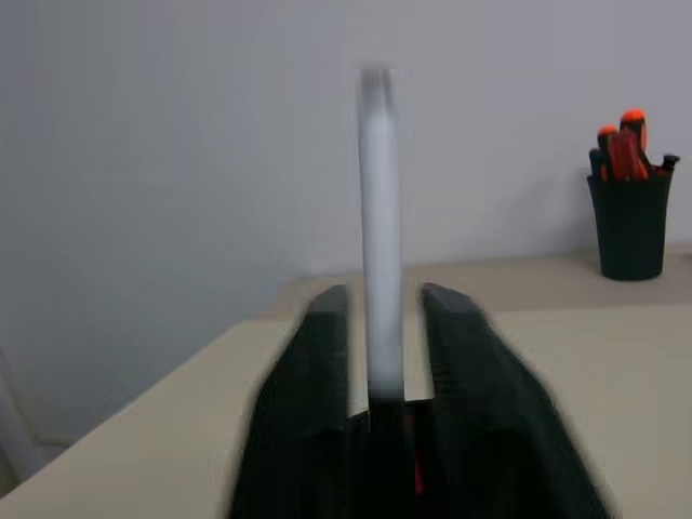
**Say the depth of pixel column 280, row 250.**
795 millimeters from the camera.

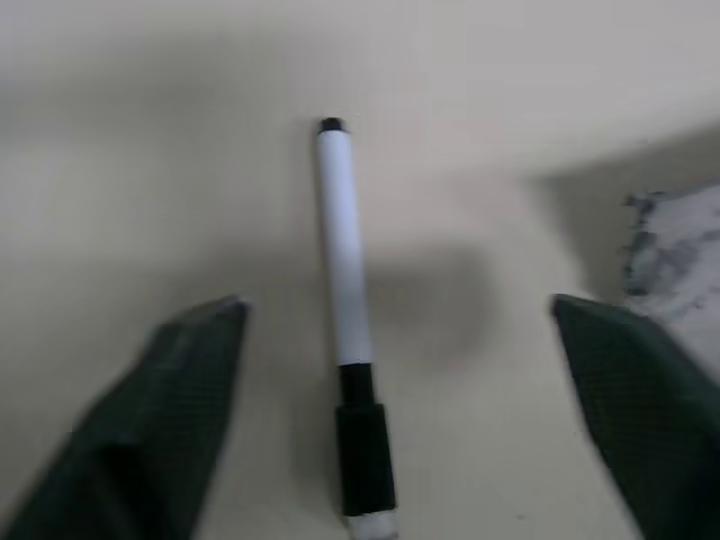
**Say the depth of the white marker seen at column 341, row 270.**
120 millimeters from the camera.

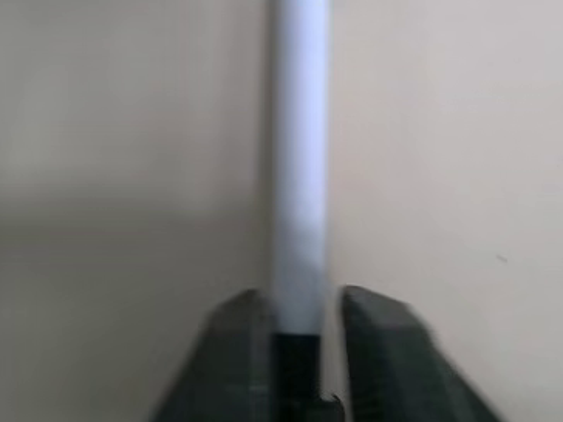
**Say the depth of the white marker seen at column 297, row 161.**
108 millimeters from the camera.

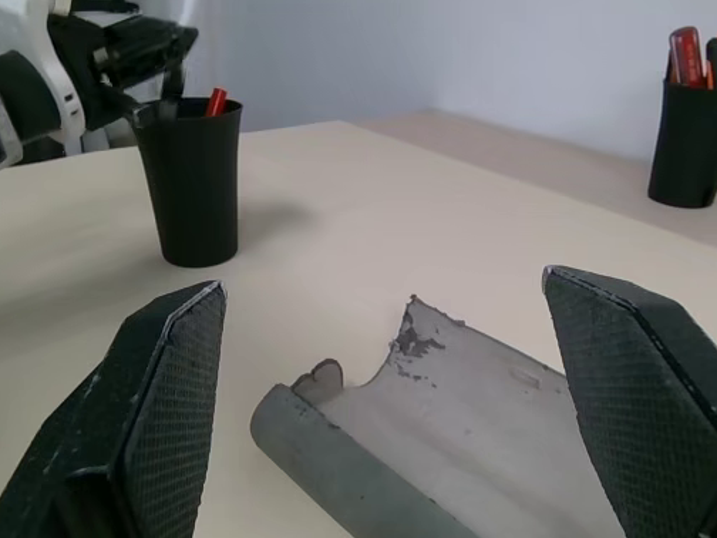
**Say the depth of the red marker seen at column 214, row 101.**
400 millimeters from the camera.

